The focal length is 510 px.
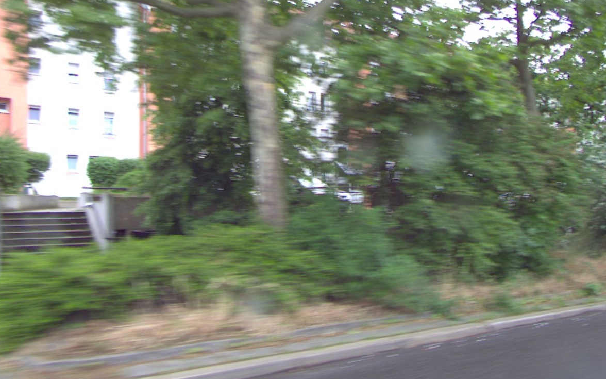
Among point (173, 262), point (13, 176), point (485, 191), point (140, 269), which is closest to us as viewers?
point (140, 269)

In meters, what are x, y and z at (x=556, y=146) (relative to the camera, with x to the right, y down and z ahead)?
(4.22, -0.70, 8.87)

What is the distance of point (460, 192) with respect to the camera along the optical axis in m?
7.68

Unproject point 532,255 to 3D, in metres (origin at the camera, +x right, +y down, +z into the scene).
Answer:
(3.77, 1.05, 8.70)

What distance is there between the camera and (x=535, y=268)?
868 centimetres

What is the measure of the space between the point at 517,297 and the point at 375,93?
3618 millimetres

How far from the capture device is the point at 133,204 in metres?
15.6

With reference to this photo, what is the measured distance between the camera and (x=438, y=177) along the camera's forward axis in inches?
289

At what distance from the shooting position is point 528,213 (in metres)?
8.67

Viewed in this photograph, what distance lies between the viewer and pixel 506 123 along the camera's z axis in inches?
315

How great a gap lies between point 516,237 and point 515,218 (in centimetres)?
80

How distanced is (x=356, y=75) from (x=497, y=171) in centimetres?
269

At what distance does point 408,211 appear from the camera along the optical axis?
7.24m

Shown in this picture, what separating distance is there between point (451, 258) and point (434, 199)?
1.13m

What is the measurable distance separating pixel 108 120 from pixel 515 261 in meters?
27.8

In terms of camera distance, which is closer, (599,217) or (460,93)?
(460,93)

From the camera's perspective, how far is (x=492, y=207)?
7992 millimetres

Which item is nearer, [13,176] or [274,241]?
[274,241]

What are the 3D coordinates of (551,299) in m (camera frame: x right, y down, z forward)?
(3.56, 1.53, 7.60)

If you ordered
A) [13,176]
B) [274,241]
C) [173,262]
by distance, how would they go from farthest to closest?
[13,176], [274,241], [173,262]

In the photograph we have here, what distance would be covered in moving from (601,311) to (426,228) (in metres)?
2.58

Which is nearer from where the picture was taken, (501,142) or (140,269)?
(140,269)

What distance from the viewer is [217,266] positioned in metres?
5.81
